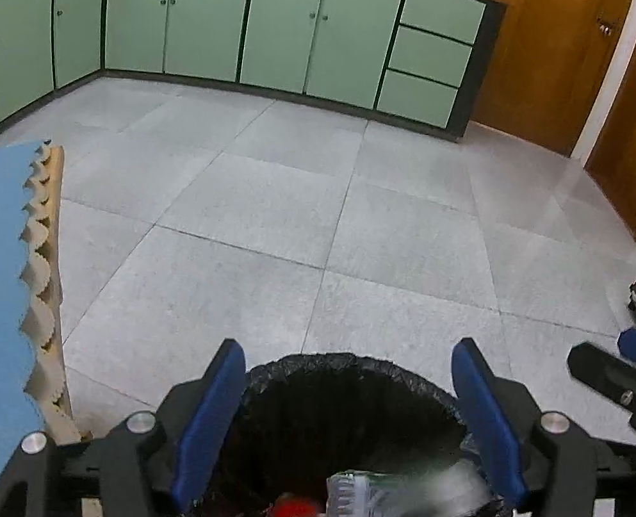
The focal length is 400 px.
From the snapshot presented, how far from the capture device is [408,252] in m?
1.097

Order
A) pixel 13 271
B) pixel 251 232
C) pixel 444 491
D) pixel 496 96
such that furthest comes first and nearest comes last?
pixel 496 96 > pixel 251 232 > pixel 444 491 > pixel 13 271

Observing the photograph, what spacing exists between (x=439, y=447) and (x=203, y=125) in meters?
1.508

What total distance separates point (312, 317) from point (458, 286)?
43.1 cm

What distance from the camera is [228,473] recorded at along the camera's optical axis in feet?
1.157

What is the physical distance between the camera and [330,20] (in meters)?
1.585

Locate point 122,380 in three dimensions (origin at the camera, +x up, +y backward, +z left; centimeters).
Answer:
(-23.1, -65.9, 37.6)

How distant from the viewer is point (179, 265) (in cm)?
91.7

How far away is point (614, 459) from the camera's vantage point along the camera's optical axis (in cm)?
5.8

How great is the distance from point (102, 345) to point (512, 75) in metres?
2.458

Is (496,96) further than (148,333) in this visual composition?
Yes

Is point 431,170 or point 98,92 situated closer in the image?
point 431,170

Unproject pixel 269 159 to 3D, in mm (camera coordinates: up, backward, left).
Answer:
(355, -1387, 179)

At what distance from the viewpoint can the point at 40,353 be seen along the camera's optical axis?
15.0 centimetres

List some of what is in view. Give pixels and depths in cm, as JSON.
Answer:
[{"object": "black liner", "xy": [347, 375], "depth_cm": 41.6}]

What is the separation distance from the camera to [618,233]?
58.95 inches

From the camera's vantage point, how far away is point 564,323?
3.167ft

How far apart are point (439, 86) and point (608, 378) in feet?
6.029
